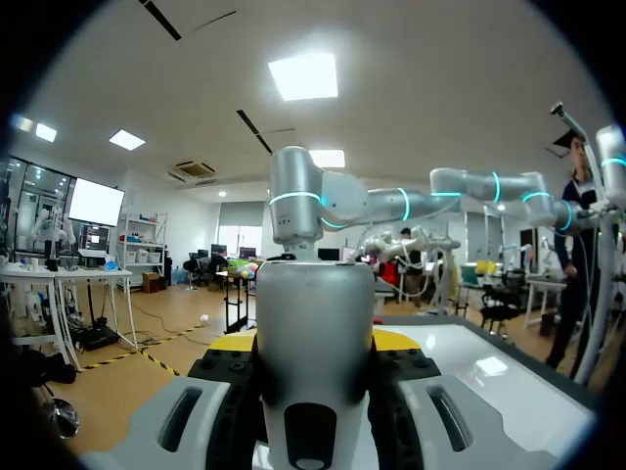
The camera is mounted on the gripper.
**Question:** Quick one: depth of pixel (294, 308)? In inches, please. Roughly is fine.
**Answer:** approximately 3 in

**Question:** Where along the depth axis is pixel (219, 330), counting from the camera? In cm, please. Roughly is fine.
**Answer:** approximately 219 cm

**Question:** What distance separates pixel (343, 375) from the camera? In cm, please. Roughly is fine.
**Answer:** approximately 7 cm

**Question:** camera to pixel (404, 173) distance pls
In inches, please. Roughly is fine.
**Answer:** approximately 142 in

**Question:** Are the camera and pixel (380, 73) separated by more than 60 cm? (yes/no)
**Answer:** yes

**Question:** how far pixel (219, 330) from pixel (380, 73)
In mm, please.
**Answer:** approximately 3308 mm

